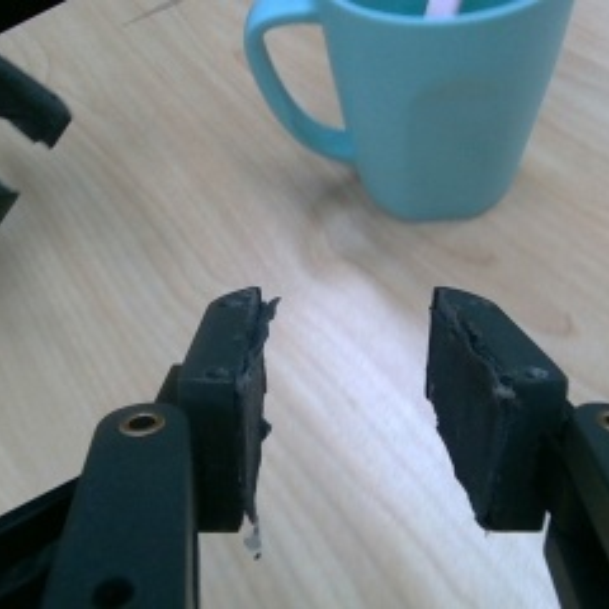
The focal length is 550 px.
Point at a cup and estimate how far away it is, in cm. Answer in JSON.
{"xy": [440, 77], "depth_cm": 17.9}
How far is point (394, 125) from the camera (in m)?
0.20
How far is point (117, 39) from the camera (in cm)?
37.1
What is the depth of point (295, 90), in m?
0.31
